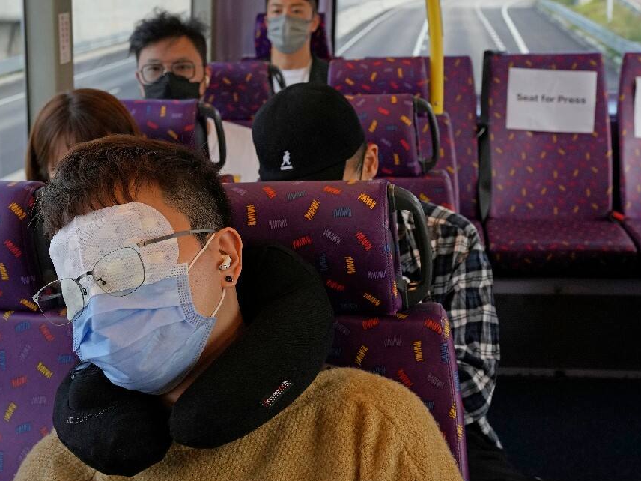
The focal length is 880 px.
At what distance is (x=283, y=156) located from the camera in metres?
2.35

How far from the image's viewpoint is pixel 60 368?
1.69 m

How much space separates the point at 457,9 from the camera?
6708mm

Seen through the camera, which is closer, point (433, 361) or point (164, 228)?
point (164, 228)

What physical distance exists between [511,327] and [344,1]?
356cm

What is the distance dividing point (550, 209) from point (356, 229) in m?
3.36

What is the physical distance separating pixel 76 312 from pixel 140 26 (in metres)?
2.74

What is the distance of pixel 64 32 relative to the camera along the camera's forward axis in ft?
12.5

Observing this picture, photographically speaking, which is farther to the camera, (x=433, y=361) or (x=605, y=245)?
(x=605, y=245)

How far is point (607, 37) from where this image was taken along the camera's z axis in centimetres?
617

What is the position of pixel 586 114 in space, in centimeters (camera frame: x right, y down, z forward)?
(140, -66, 467)

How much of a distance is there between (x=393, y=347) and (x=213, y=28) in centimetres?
551

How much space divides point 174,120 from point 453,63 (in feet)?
7.77

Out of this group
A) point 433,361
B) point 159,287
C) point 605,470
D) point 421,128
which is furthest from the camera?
point 421,128

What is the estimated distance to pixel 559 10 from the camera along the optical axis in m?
6.35

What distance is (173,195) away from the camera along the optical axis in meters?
1.37

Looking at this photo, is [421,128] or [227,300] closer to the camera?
[227,300]

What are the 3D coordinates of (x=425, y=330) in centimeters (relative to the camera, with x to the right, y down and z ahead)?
(19, 16, 161)

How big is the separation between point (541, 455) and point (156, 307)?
8.10 feet

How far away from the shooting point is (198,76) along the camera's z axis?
152 inches

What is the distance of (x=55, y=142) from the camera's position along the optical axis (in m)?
2.39

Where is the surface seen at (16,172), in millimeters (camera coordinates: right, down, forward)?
(-1326, -296, 3848)

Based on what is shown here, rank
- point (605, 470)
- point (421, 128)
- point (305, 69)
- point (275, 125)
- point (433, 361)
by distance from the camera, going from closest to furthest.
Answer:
point (433, 361) < point (275, 125) < point (605, 470) < point (421, 128) < point (305, 69)
